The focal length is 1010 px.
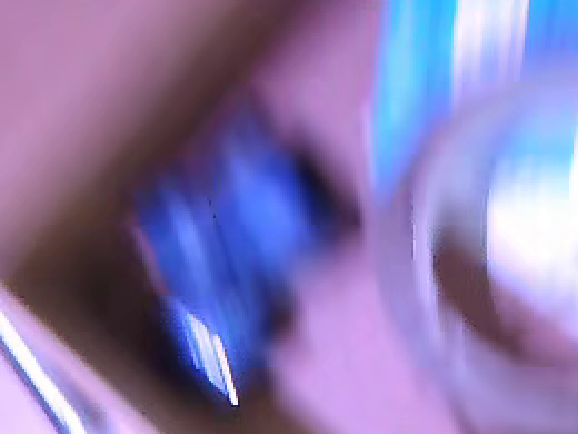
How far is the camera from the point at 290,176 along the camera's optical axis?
30.0 centimetres

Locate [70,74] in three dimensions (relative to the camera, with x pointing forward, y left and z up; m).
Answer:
(0.350, 0.071, 0.046)

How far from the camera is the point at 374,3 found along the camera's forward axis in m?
0.341

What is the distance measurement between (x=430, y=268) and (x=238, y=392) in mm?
73

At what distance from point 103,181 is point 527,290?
0.437 ft

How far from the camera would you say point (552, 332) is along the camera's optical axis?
31.1 centimetres

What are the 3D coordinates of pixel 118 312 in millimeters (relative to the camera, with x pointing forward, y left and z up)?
(333, 54, -31)

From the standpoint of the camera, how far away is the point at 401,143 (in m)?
0.329

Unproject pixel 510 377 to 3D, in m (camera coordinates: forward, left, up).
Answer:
(0.310, -0.069, -0.050)

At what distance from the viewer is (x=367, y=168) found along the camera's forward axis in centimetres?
33.1

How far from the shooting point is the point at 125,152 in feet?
0.972

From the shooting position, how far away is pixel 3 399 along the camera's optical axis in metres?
0.339

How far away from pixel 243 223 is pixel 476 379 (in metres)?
0.088

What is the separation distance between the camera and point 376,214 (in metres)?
0.327

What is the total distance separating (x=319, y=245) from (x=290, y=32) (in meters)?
0.072

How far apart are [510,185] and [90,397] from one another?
0.152 m

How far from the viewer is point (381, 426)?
0.315 meters

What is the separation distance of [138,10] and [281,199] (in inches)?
3.56
